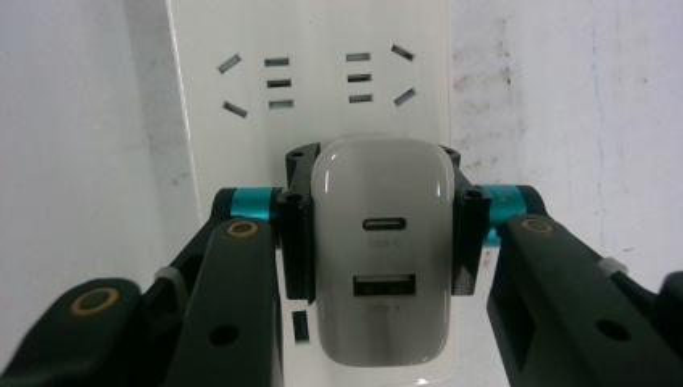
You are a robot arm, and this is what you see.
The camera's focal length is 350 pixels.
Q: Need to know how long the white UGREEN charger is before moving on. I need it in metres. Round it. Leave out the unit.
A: 0.06
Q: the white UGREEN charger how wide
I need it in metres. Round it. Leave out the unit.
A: 0.03
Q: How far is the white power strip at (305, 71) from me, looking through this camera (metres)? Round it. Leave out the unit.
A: 0.11
